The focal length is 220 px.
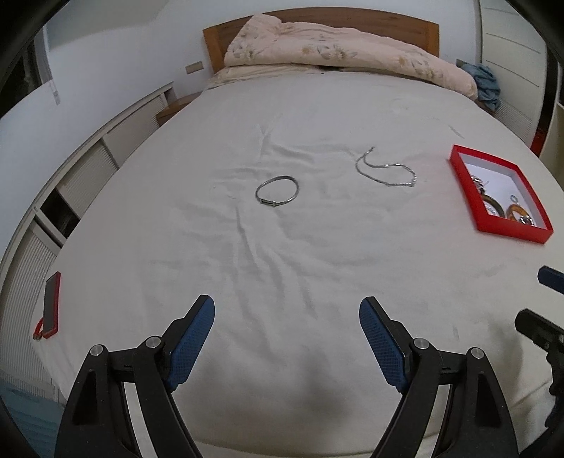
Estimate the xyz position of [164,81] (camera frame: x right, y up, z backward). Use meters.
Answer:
(-1.064, 1.373, -1.276)

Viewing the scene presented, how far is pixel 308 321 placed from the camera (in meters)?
0.20

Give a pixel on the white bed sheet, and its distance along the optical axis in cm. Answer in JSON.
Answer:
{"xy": [282, 267], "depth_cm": 24.8}

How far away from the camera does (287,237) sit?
27.4 centimetres

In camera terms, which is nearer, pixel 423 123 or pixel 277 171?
pixel 277 171

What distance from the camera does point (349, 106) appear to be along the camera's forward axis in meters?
0.55

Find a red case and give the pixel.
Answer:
(50, 304)

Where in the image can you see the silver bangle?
(277, 190)

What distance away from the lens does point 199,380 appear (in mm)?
175

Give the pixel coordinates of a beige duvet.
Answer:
[338, 49]

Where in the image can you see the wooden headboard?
(405, 26)

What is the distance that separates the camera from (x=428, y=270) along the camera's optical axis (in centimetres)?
21.5

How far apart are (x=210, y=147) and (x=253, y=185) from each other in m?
0.23

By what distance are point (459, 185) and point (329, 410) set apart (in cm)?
40.2

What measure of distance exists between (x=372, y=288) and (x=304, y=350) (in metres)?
0.10

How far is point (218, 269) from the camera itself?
25.8 cm

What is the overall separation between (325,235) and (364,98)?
0.62 metres

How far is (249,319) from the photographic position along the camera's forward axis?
0.705 ft

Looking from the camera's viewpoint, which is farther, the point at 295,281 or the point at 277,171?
the point at 277,171

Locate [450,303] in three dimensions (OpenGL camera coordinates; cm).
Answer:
(18.3, -7.1, -18.5)

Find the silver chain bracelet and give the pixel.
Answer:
(386,171)

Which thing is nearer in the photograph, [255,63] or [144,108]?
[255,63]

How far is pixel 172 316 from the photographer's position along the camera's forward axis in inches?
8.81
